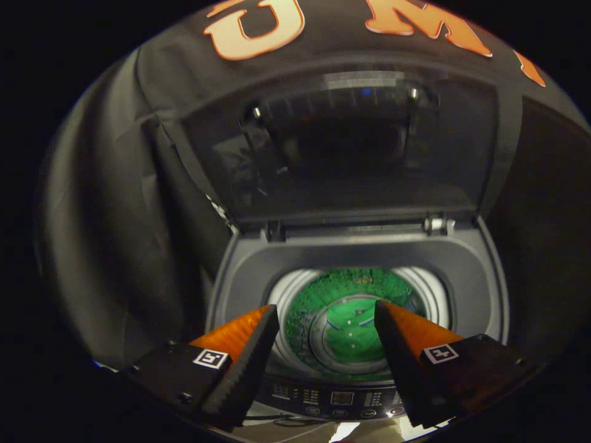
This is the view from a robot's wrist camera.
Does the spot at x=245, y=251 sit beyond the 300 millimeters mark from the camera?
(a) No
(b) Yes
b

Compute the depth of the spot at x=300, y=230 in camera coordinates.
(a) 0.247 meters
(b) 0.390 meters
b

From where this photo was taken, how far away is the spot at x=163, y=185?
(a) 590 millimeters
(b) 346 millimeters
a

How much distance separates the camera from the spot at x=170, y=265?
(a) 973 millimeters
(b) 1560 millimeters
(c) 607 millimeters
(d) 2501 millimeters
c

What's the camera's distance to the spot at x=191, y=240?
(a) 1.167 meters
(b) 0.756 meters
b

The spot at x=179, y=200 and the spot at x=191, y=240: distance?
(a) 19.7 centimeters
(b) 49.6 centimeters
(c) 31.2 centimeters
a

